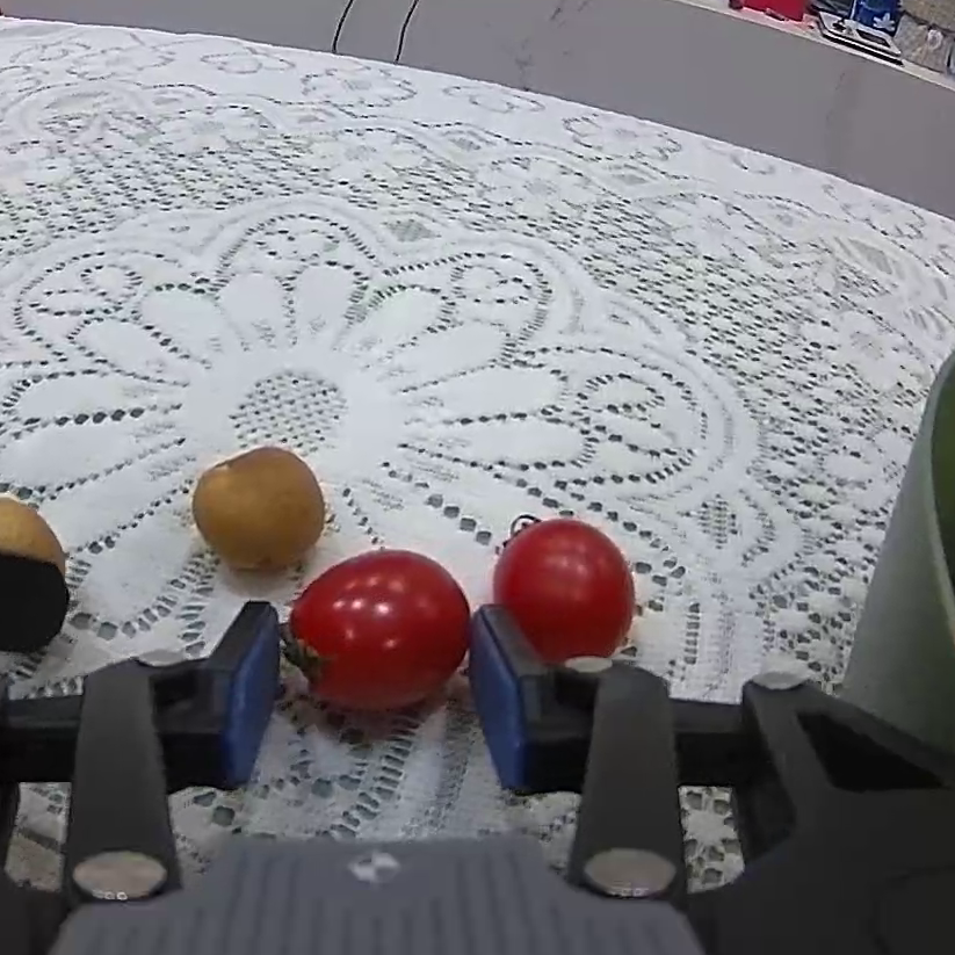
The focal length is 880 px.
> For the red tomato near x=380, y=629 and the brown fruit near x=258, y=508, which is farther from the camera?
Between the red tomato near x=380, y=629 and the brown fruit near x=258, y=508, the object deeper in the scene is the brown fruit.
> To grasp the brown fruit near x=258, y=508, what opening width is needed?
The true width of the brown fruit near x=258, y=508 is 2.7 cm.
